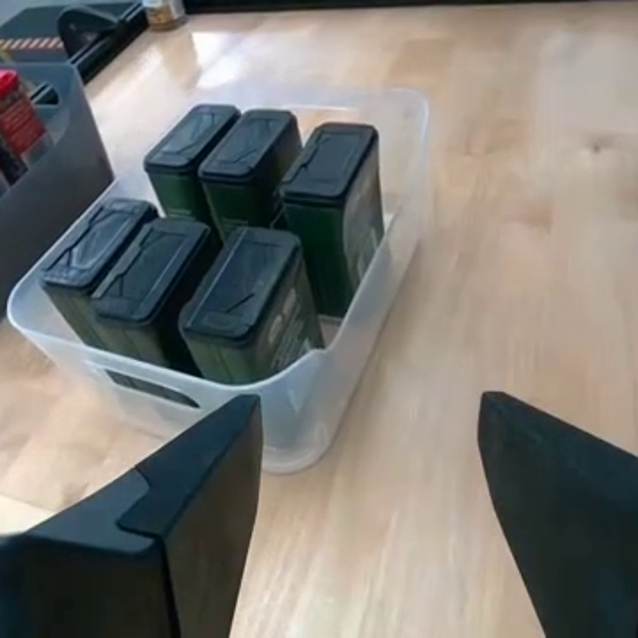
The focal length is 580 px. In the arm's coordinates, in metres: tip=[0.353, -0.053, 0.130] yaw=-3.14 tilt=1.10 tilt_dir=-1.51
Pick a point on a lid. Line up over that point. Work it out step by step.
Lid: pixel (181, 151)
Where the gripper would land: (382, 630)
Gap right in the image: about -0.081 m
Gap up in the image: about 0.197 m
Image right, in the arm's axes = (cos(yaw), sin(yaw)) = (cos(-3.14), sin(-3.14)) = (-1.000, -0.002)
Image up, in the arm's axes = (-sin(yaw), cos(yaw)) = (0.002, -1.000)
Move = gap right * image right + gap up * image up = -0.081 * (-1.000, -0.002) + 0.197 * (0.002, -1.000) = (0.081, -0.197) m
Target = tip + move = (0.353, -0.053) + (0.081, -0.197) = (0.434, -0.250) m
Distance to move = sqrt(0.081^2 + (-0.197)^2) = 0.213 m
Lined up already (within 0.02 m)? 0.213 >= 0.02, so no
